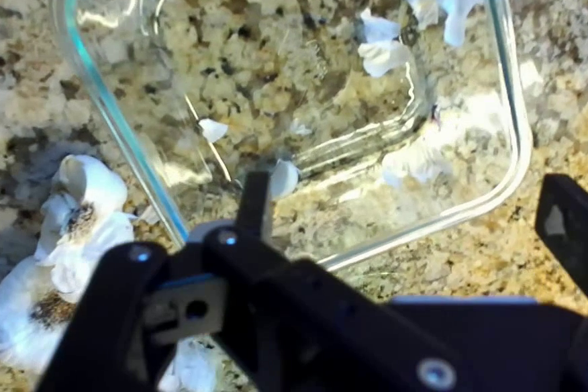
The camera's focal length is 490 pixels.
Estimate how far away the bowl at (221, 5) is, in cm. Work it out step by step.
Real size ≈ 22.2 cm
Edge pixels: (102, 115), (515, 45)
Size in pixels = sqrt((515 - 102)^2 + (115 - 45)^2) = 419 px
Distance from the camera = focal length * real size / size in pixels = 490 * 22.2 / 419 = 26.0 cm
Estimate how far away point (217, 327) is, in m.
0.116
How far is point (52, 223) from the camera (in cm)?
23.5
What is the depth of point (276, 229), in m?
0.291
